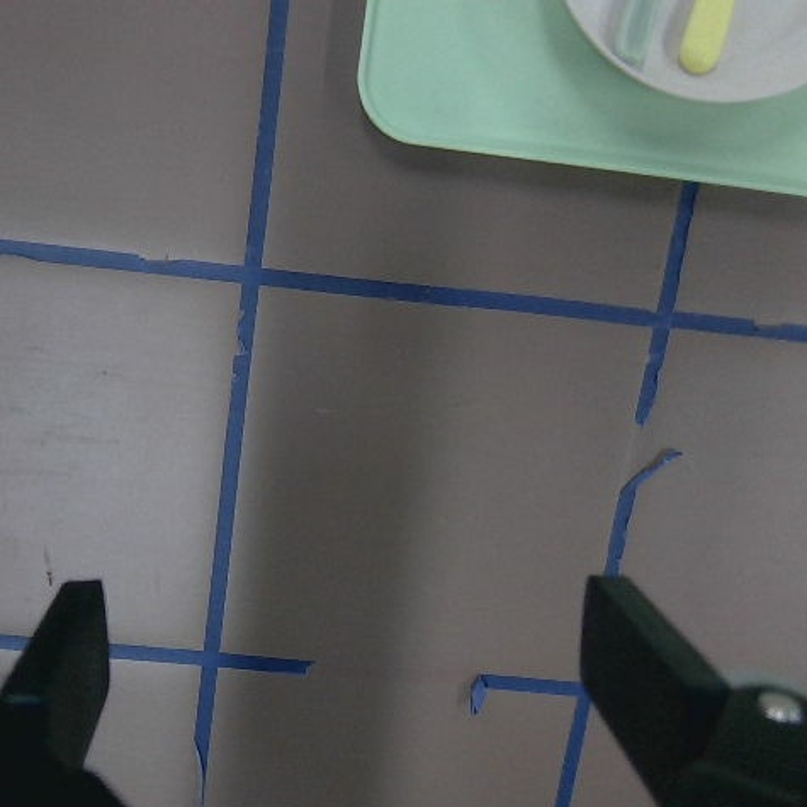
Looking through the gripper camera, what's the vertical distance between the gripper's aim line and the plate at x=768, y=58? A rough figure will do.
Up by 16 centimetres
Estimate the distance between the camera and the plate at x=768, y=58. A rough figure will do.
42 centimetres
Where is the plate at x=768, y=58 left-right relative to the gripper fingers, and how far? A rough figure will do.
Right by 24 centimetres
